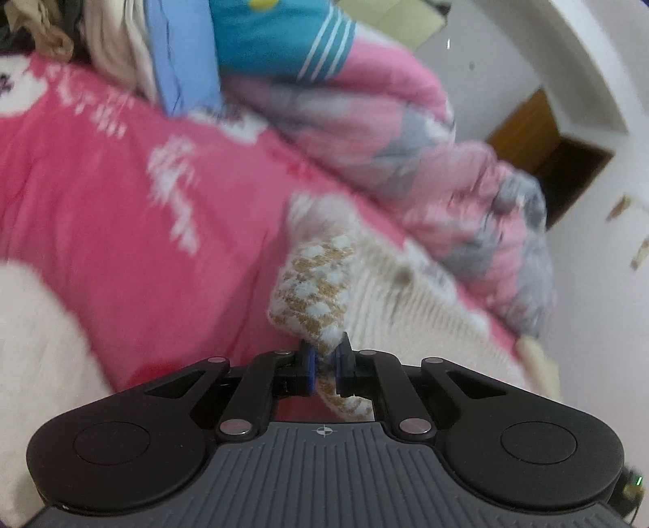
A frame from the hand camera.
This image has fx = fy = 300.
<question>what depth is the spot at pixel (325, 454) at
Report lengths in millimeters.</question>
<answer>55</answer>
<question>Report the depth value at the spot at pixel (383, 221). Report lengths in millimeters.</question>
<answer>687</answer>
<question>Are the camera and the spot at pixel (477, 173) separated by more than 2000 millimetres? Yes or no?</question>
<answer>No</answer>
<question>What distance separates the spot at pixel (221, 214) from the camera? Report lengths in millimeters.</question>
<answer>279</answer>
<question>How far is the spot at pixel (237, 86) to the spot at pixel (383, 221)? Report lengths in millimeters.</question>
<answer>454</answer>
